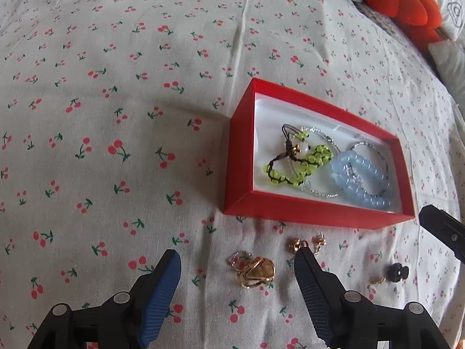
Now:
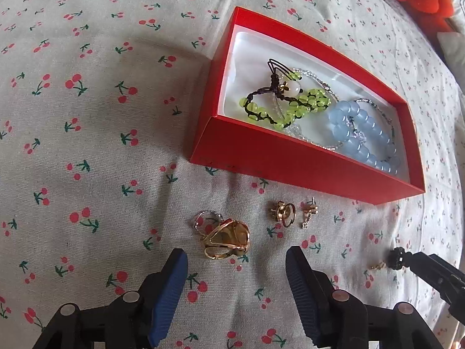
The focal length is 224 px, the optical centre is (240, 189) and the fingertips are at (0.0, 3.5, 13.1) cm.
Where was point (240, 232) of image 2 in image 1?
[266, 265]
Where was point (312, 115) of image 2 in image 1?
[318, 168]
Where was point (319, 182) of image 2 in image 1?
[326, 220]
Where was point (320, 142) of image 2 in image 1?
[325, 191]
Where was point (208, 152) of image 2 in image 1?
[240, 209]
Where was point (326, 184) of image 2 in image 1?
[331, 221]
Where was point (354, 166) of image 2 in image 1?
[353, 209]
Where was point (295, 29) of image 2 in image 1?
[301, 92]
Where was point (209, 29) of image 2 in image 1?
[225, 88]
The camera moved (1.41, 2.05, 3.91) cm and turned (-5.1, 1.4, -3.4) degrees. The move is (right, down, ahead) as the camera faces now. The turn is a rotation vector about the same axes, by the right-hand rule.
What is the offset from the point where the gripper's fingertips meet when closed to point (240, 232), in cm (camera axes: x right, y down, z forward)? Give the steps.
Same point in image 1: (266, 265)
Lens distortion: too large to triangulate
Depth ≈ 13.5 cm
Right of the camera = (x - centre x) × depth / focal length = (240 - 240) × 13.5 / 224 = 0.0 cm
Down from the camera = (y - centre y) × depth / focal length = (232 - 189) × 13.5 / 224 = 2.6 cm
From the fingertips = (right, down, depth) - fingertips = (0.0, 2.6, 13.5) - (0.0, 3.5, 13.1) = (0.0, -0.9, 0.4) cm
Between the fingers? maybe
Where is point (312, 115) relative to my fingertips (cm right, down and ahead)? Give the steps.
Same point in image 1: (318, 168)
Lens distortion: too large to triangulate
Depth ≈ 13.6 cm
Right of the camera ≈ 4.7 cm
Down from the camera ≈ -4.9 cm
From the fingertips = (right, down, depth) - fingertips = (4.7, -4.9, 13.6) - (0.0, 3.5, 13.1) = (4.7, -8.4, 0.5) cm
Between the fingers? no
